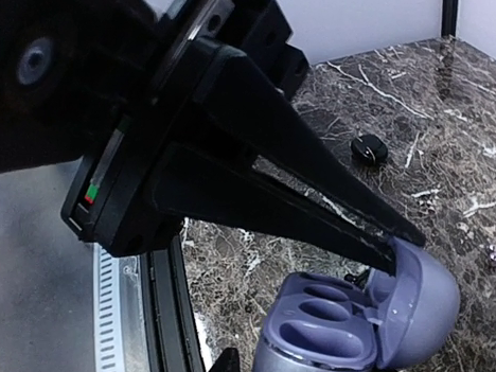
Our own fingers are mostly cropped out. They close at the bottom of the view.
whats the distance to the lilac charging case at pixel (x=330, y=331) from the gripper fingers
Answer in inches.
about 0.9 in
